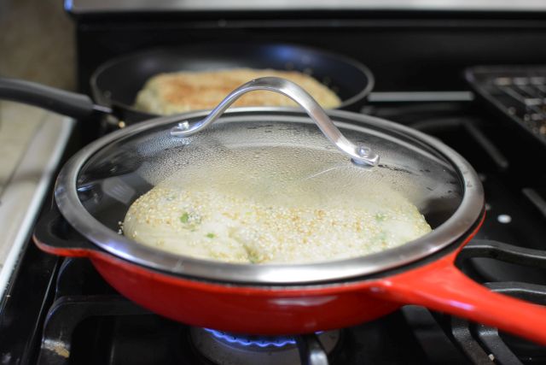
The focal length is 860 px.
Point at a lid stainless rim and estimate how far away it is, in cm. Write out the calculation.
Pixel: (270, 272)
Edge pixels: (65, 217), (478, 217)
Size in the image = 478 - 65 = 413 px
Real size ≈ 22.6 cm
Depth = focal length · real size / size in the image = 860 · 22.6 / 413 = 47.1 cm
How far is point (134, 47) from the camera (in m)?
0.94
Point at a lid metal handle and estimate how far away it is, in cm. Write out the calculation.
Pixel: (297, 97)
Edge pixels: (179, 123), (377, 156)
Size in the image = √((377 - 179)² + (156 - 123)²) = 201 px
Real size ≈ 13.0 cm
Depth = focal length · real size / size in the image = 860 · 13.0 / 201 = 55.6 cm
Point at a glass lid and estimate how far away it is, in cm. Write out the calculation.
Pixel: (270, 197)
Edge pixels: (55, 194), (482, 197)
Size in the image = √((482 - 55)² + (197 - 194)²) = 427 px
Real size ≈ 27.4 cm
Depth = focal length · real size / size in the image = 860 · 27.4 / 427 = 55.2 cm
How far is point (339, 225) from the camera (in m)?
0.53
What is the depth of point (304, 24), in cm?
95.2
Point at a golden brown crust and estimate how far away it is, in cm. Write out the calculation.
Pixel: (218, 89)
Edge pixels: (138, 94), (331, 91)
Size in the image = √((331 - 138)² + (94 - 91)²) = 193 px
Real size ≈ 19.0 cm
Depth = focal length · real size / size in the image = 860 · 19.0 / 193 = 84.7 cm
